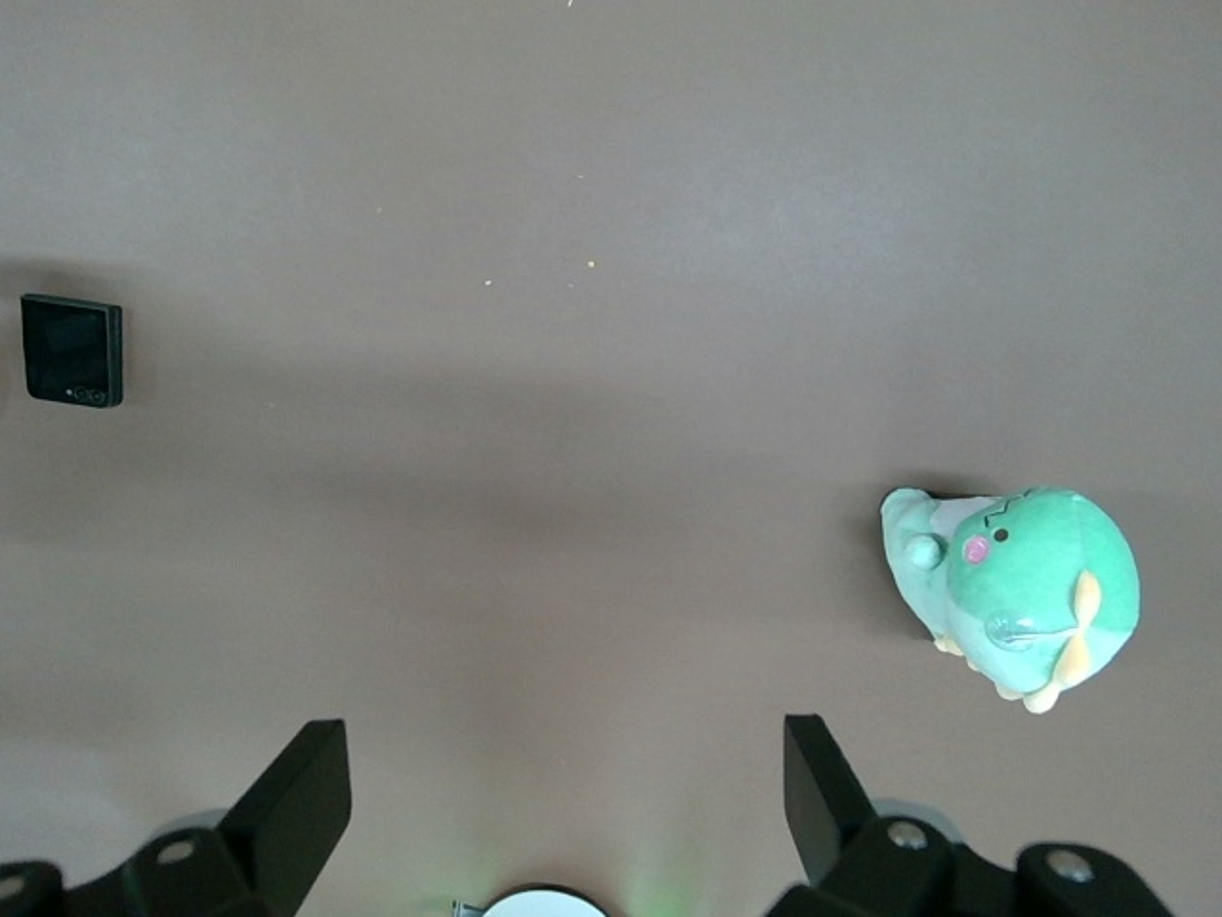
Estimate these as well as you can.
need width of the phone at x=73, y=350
approximately 7.7 cm
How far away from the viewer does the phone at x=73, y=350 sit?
approximately 58.4 cm
